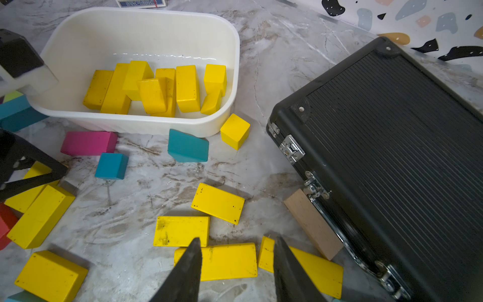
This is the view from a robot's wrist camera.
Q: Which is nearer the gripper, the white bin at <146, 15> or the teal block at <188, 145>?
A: the teal block
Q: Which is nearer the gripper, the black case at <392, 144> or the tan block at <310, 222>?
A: the tan block
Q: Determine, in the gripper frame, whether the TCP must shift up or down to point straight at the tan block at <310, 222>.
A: down
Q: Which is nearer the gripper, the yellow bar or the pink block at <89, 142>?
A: the yellow bar
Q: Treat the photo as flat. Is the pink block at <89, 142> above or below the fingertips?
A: above
